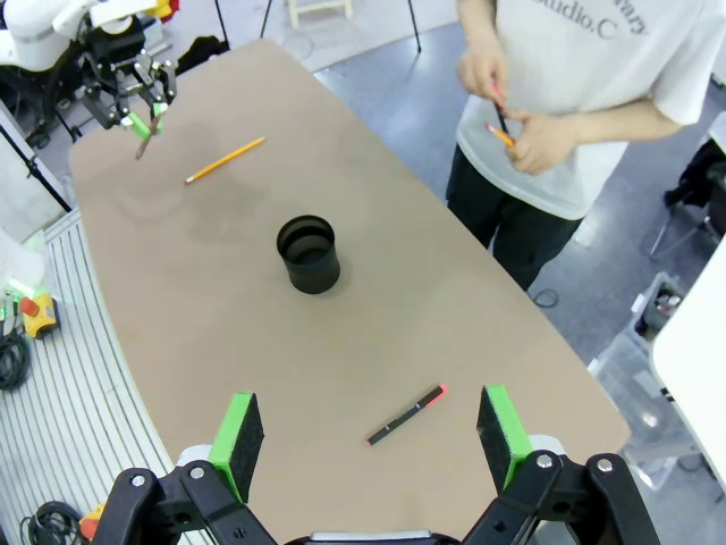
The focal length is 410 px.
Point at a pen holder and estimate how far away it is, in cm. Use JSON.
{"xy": [306, 239], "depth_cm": 60.7}
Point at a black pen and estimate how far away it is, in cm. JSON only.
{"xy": [439, 391], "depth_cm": 56.2}
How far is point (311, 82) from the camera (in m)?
0.848
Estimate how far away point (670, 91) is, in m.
0.428
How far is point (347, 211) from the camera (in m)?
0.699
